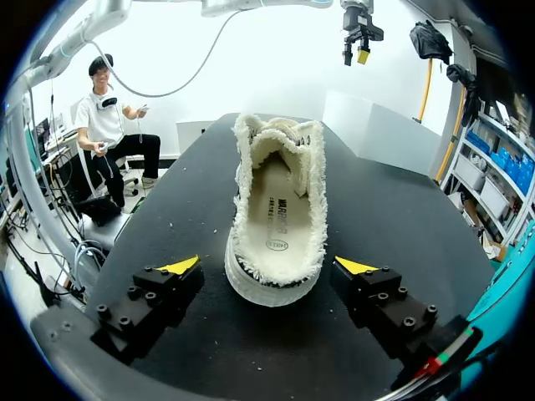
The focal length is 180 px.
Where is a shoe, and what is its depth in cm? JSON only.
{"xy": [273, 254], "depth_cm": 12.9}
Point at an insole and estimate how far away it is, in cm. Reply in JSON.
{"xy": [279, 219], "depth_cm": 16.0}
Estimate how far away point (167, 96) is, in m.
1.294
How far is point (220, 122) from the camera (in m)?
0.522
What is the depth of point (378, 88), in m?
1.196
